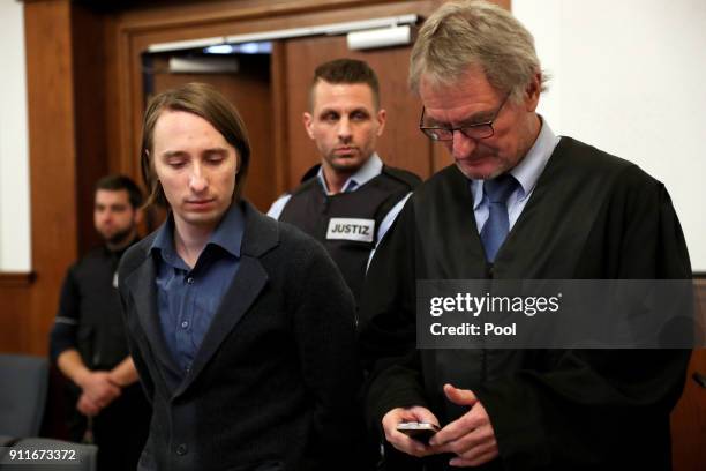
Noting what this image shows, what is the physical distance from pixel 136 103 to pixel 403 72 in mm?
1663

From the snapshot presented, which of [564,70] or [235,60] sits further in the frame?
[235,60]

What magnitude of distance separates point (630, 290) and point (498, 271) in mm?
234

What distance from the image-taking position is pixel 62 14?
4.12 m

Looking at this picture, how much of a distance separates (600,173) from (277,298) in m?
0.71

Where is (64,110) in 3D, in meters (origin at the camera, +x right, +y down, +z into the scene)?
(-1.58, -0.69, 4.16)

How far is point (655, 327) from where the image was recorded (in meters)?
1.36

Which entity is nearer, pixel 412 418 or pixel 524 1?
pixel 412 418

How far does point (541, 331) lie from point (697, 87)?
1.87m

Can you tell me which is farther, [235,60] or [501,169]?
[235,60]

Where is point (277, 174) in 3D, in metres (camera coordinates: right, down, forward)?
(-0.40, -0.32, 4.02)

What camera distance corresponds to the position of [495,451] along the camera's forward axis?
1326mm

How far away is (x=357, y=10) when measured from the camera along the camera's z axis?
374 cm

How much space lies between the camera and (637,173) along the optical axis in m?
1.43

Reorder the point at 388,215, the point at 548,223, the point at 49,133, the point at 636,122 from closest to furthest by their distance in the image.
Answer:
the point at 548,223 → the point at 388,215 → the point at 636,122 → the point at 49,133

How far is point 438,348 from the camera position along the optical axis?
4.87 ft

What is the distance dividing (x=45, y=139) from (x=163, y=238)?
2.80 m

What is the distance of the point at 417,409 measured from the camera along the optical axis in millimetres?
1437

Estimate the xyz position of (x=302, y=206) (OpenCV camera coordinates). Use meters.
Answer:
(-0.18, -0.10, 2.68)

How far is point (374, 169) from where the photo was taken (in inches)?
103

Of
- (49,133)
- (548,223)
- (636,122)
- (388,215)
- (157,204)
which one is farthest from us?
(49,133)

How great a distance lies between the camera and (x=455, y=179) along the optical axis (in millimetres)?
1624

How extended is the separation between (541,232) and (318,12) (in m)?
2.72
